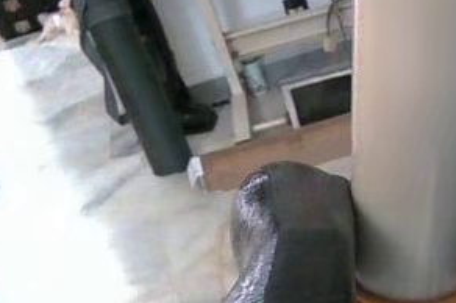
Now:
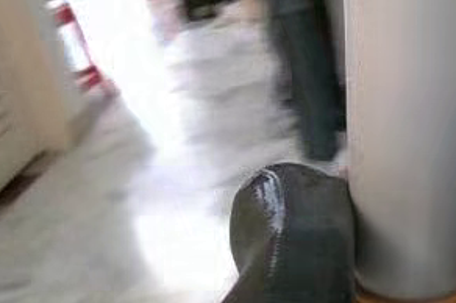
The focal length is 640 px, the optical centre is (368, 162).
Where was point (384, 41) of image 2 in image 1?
moved
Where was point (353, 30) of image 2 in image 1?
moved
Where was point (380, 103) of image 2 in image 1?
moved
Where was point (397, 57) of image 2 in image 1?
moved
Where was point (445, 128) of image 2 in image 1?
moved
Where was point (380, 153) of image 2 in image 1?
moved
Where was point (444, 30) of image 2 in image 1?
moved
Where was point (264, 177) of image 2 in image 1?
on the gripper
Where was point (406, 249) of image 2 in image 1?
moved
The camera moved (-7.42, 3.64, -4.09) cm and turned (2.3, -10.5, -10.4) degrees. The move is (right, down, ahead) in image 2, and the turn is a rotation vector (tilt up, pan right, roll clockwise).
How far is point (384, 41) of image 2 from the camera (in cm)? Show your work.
Same point in image 1: it moved, so can't triangulate
Depth: about 7.5 cm
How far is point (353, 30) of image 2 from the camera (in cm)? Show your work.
Same point in image 1: it moved, so can't triangulate
Depth: about 7.8 cm
